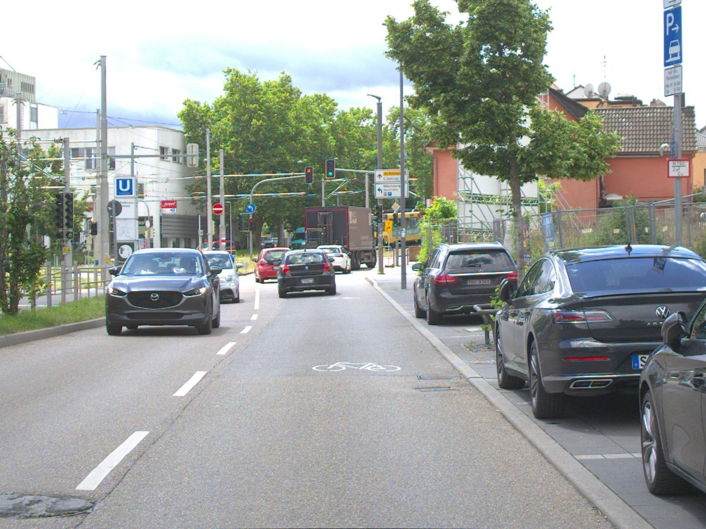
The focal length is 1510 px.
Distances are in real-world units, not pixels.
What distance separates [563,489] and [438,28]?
1183 centimetres

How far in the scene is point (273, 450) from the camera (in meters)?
11.3

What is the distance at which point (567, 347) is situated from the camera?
11.8m

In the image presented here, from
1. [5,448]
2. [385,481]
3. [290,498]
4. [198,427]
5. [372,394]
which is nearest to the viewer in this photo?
[290,498]

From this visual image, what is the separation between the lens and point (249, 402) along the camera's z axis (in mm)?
14755

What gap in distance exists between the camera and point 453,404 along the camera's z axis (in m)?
14.5

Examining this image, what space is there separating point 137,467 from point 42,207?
17041 millimetres

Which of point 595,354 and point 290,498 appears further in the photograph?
point 595,354

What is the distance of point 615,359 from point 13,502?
4.90m

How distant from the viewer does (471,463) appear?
10743 millimetres

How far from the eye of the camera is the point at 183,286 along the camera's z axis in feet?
85.4

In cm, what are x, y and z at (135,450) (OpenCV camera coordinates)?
(-161, 137, 1122)

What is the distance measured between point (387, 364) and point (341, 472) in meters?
8.77

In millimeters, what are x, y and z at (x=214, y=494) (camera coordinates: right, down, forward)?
(-850, 1406, 9287)

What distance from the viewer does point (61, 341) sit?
2299cm

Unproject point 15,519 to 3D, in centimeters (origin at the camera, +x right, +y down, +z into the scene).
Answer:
(-188, 141, 840)

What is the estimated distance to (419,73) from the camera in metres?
20.6

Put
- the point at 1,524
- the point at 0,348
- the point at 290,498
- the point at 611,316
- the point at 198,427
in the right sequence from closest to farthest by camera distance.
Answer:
1. the point at 1,524
2. the point at 290,498
3. the point at 611,316
4. the point at 198,427
5. the point at 0,348

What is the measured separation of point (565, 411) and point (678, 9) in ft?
19.0

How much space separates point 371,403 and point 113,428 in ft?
9.68

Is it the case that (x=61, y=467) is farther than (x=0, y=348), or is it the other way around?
(x=0, y=348)

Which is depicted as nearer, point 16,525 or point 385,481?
point 16,525

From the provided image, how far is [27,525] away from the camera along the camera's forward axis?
8.36 metres
